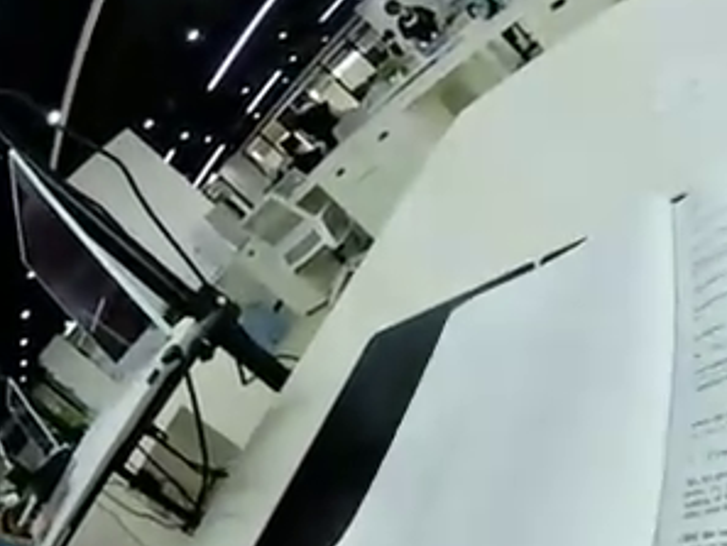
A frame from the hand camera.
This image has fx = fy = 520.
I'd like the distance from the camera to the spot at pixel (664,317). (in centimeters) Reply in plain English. It's roughly 19.4 centimetres from the lens.
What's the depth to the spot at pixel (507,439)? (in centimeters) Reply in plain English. Looks like 22.1 centimetres.
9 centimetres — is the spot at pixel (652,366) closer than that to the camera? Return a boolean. False
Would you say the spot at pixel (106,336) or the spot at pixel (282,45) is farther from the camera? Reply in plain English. The spot at pixel (282,45) sits farther back.
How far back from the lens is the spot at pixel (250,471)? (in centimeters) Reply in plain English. Roughly 45.1 centimetres.
